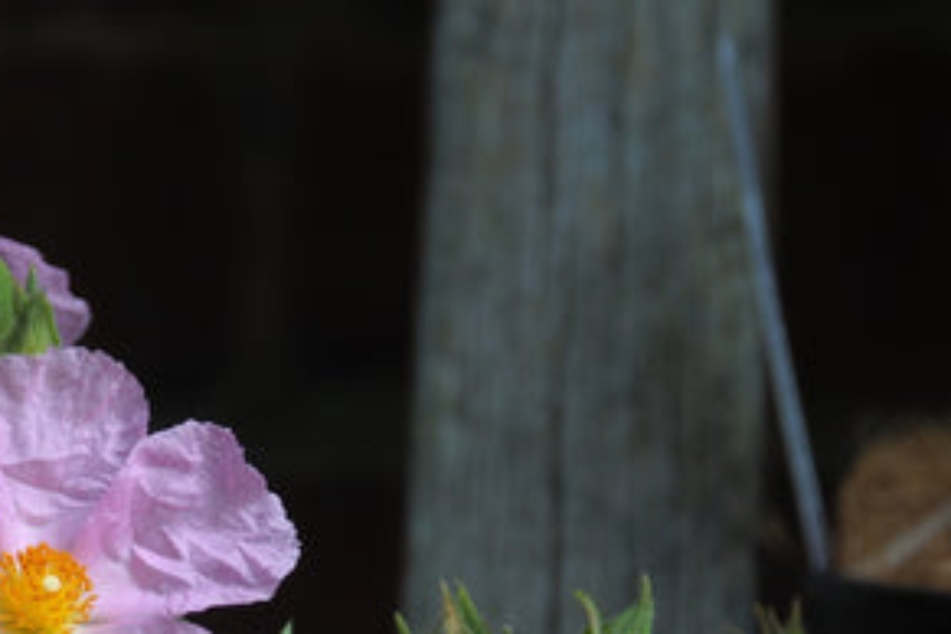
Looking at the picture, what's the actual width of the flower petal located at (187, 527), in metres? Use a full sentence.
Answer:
A gripper closing on the flower petal located at (187, 527) needs an opening of about 0.022 m.
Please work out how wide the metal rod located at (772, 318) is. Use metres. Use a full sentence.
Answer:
In reality, the metal rod located at (772, 318) is 0.003 m wide.
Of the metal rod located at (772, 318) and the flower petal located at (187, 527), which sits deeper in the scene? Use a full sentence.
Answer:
Looking at the metal rod located at (772, 318) and the flower petal located at (187, 527), the one further back is the metal rod.
